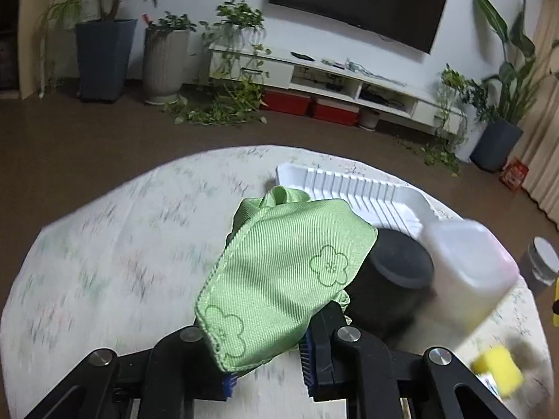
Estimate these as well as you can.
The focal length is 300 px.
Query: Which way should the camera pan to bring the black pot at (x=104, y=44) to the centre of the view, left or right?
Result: left
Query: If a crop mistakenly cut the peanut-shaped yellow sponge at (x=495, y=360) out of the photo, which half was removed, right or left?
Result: right
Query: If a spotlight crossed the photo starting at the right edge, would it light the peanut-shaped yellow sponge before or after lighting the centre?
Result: before
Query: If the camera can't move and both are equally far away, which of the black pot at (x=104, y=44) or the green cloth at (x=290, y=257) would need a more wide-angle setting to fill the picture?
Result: the black pot
